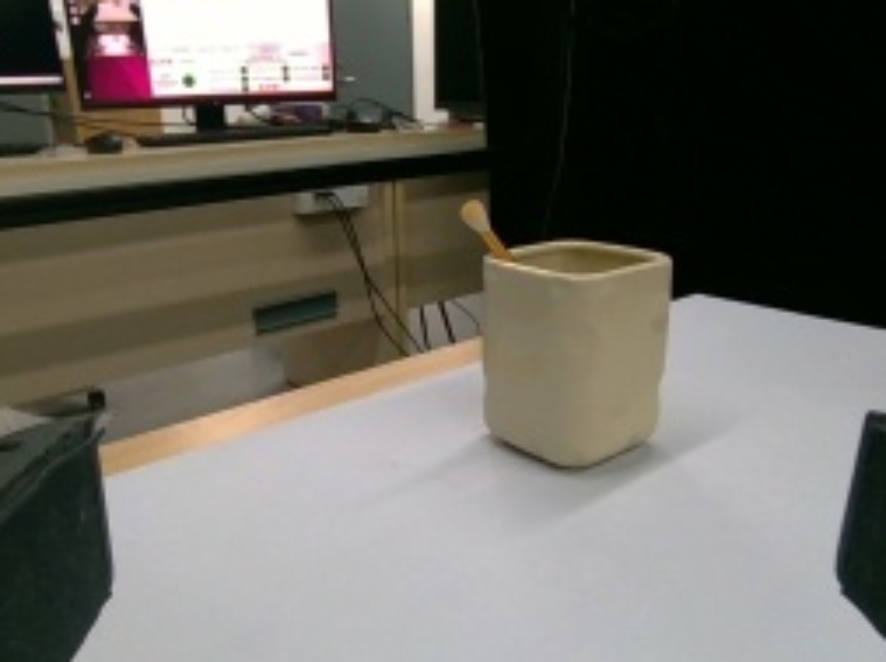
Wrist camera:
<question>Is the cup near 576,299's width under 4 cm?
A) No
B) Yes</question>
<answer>A) No</answer>
